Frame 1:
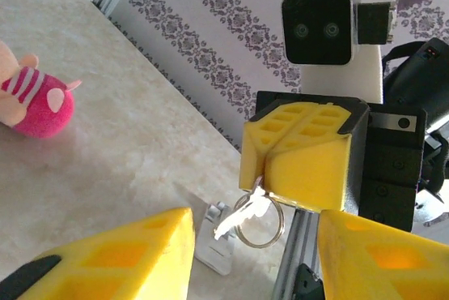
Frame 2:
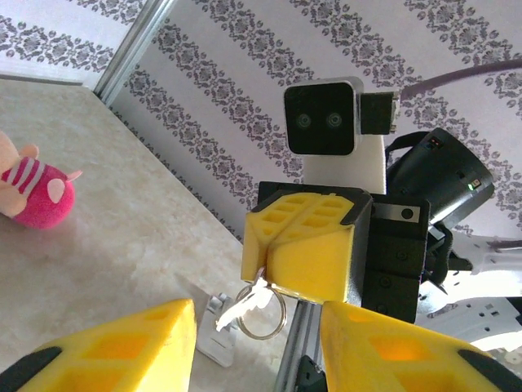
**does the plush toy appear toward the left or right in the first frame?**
Left.

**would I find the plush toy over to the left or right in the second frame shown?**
Left.

